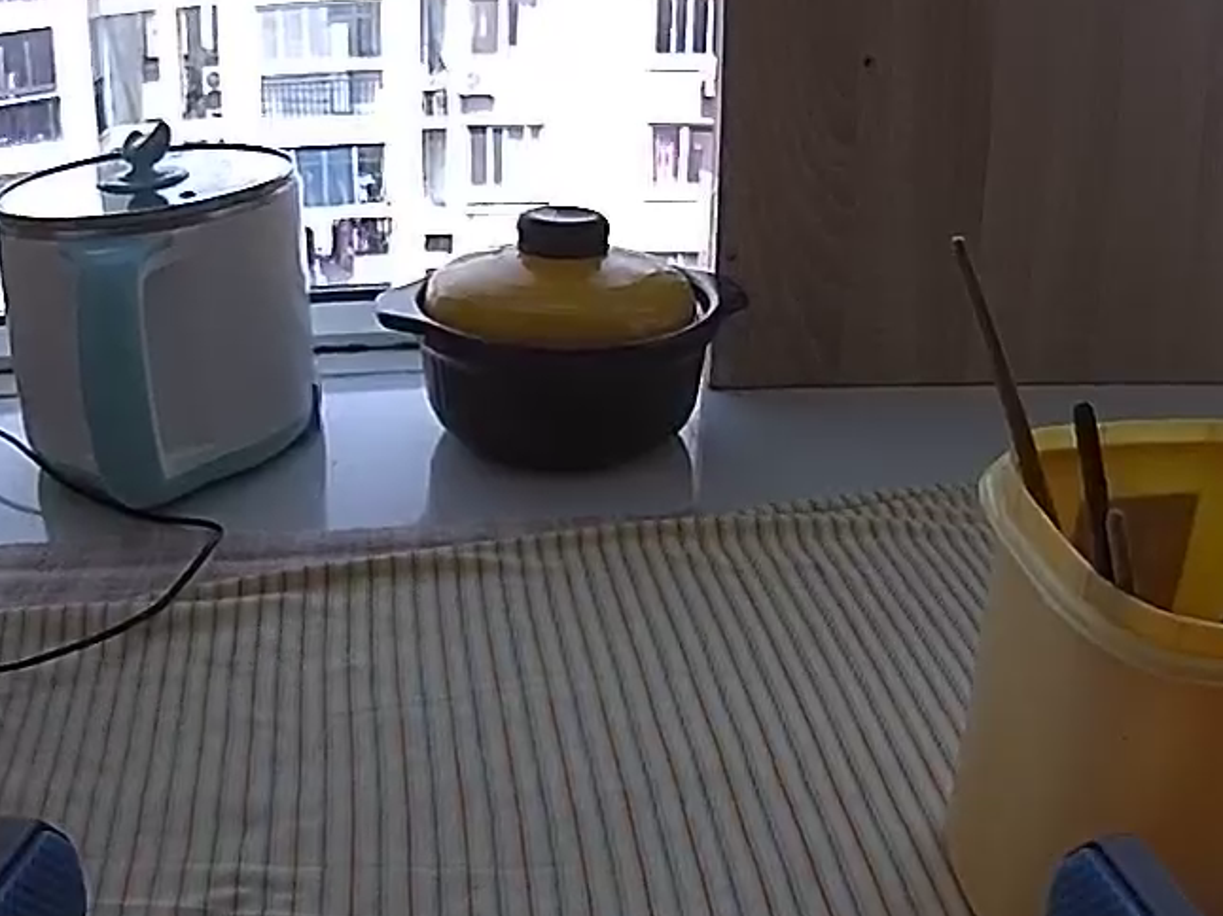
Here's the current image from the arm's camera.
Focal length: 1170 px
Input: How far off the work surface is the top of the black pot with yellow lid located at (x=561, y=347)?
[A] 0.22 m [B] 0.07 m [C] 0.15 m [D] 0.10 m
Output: D
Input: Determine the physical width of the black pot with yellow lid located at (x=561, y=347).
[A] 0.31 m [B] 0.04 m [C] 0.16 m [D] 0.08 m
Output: C
